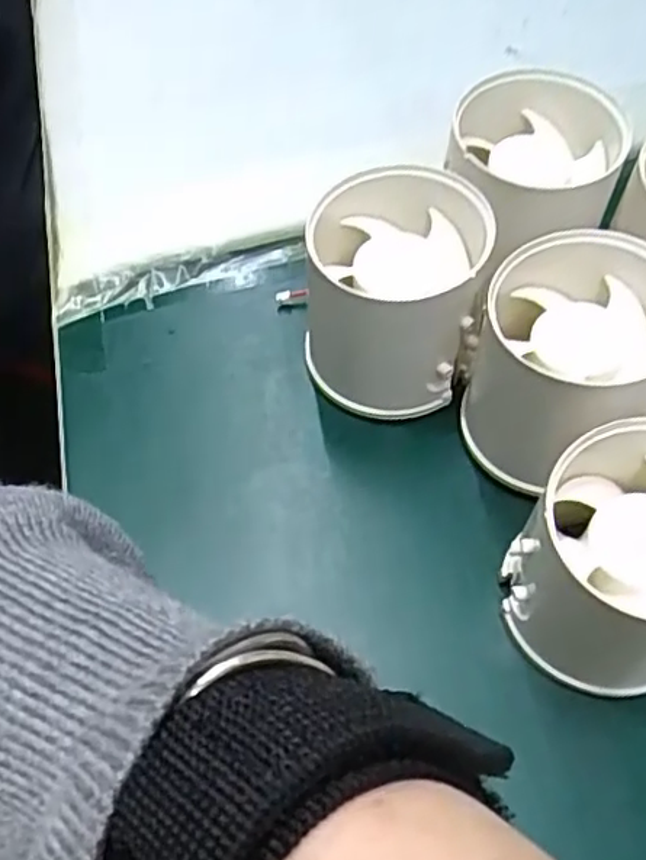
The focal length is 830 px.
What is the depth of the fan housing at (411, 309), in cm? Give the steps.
Endpoints: (400, 165), (400, 420)
Real size ≈ 7.7 cm
Size in pixels = 420 - 165 = 255 px
Distance = focal length · real size / size in pixels = 830 · 7.7 / 255 = 25.1 cm
